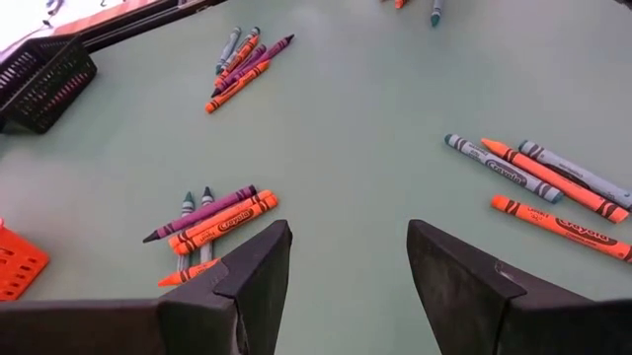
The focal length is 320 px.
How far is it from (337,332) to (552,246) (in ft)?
0.455

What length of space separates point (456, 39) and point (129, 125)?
379 mm

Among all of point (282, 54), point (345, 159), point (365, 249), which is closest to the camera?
point (365, 249)

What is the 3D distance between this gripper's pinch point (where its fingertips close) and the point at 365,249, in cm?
11.4

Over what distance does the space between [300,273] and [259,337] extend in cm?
15.1

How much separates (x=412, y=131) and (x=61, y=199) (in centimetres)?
36.3

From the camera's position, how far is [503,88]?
0.266 m

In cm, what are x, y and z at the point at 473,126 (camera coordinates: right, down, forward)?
(12.2, -4.2, 25.2)

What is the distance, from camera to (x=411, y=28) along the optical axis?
0.345 m

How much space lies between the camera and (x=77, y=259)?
0.281 meters

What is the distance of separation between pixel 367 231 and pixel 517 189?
0.105m

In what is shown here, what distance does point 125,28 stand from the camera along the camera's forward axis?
21.41 inches

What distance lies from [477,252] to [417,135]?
0.195 m

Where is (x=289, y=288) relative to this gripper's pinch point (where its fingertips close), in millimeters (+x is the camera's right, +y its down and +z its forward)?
(-30, 55, 106)

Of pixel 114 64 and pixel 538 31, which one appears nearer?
pixel 538 31

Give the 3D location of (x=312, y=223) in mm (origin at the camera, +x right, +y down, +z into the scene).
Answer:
(-5, 33, 240)

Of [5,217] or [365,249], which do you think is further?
[5,217]

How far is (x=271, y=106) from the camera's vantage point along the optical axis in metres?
0.332

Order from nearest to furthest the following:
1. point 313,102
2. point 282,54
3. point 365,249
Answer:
point 365,249 < point 313,102 < point 282,54

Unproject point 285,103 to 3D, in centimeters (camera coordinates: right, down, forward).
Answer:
(-3.4, -7.9, 32.8)

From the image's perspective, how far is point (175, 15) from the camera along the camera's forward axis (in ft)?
1.719

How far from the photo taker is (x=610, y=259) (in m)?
0.177

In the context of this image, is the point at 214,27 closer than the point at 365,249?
No

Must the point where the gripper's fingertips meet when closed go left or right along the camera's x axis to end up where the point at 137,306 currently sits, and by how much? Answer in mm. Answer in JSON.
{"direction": "left", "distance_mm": 30}

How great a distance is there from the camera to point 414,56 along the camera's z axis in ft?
1.041

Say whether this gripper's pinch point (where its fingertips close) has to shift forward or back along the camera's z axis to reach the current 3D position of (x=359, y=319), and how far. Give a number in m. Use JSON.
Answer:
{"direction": "forward", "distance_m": 0.084}

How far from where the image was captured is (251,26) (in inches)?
17.50
